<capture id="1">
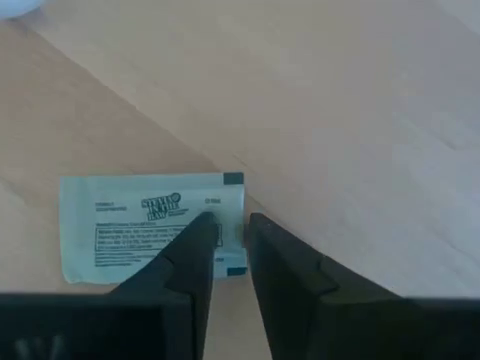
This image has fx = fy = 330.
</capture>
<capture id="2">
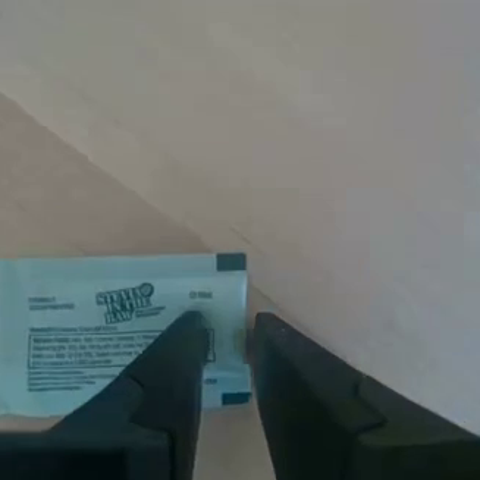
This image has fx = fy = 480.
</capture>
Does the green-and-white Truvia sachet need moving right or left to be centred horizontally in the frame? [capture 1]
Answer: Right
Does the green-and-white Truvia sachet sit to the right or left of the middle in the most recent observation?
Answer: Left
